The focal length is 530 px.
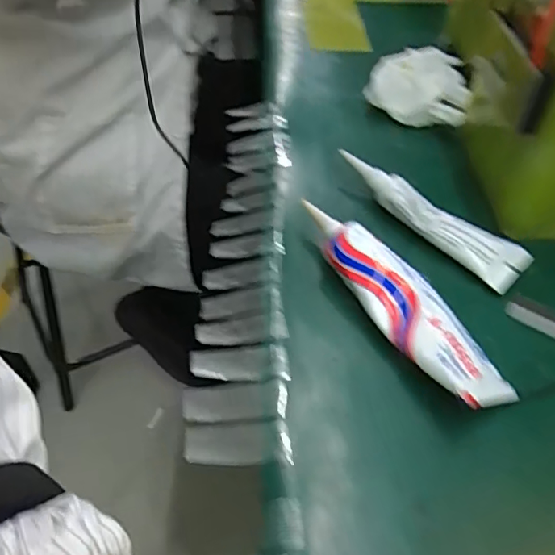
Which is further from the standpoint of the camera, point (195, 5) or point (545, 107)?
point (195, 5)

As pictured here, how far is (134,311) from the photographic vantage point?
1030mm

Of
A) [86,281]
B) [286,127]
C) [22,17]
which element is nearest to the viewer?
[286,127]

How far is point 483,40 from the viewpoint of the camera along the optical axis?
2.106ft

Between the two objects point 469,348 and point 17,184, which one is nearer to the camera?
point 469,348

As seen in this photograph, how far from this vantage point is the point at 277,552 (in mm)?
236

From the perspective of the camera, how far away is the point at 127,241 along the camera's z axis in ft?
2.336

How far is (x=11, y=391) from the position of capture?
0.216m

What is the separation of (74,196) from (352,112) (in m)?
0.403

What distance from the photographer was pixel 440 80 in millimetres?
480

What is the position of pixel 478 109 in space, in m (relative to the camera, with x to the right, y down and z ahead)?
(0.177, -0.148, 0.466)

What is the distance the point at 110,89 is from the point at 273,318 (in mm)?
482

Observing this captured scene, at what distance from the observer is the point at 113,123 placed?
689 millimetres

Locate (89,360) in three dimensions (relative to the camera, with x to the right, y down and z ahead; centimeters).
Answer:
(-35.8, 15.8, 101.2)

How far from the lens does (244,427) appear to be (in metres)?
0.278

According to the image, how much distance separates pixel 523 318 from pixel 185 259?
51.5 centimetres

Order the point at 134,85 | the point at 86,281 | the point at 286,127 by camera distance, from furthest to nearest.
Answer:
the point at 86,281, the point at 134,85, the point at 286,127

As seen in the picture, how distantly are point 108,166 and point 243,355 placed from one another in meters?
0.481

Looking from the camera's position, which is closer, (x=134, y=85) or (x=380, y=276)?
(x=380, y=276)

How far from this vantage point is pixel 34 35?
0.604 meters

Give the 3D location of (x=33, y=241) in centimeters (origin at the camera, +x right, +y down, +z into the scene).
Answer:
(-34.4, -5.1, 74.7)

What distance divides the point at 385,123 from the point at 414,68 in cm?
5.3

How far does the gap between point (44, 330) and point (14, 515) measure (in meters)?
1.084
